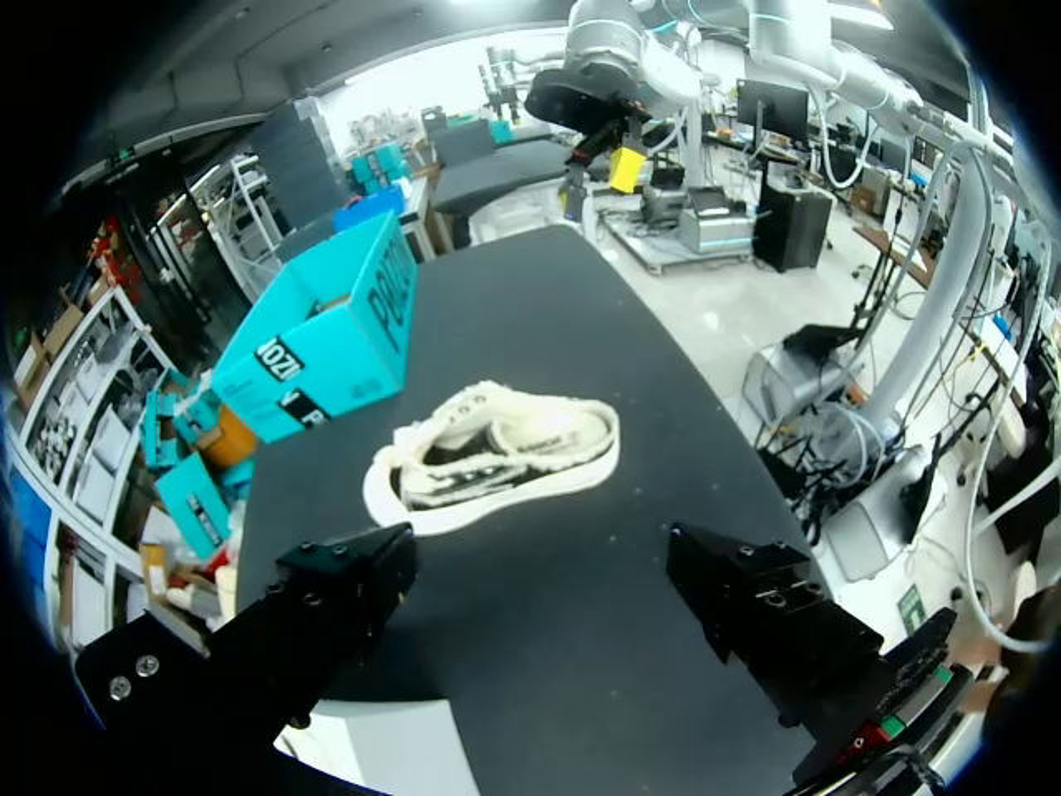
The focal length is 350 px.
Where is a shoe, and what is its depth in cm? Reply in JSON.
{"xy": [499, 446], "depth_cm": 30.5}
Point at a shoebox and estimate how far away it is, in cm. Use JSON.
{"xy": [319, 349], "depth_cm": 36.9}
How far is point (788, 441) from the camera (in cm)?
93.1
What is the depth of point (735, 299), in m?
1.598
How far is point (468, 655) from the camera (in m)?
0.246
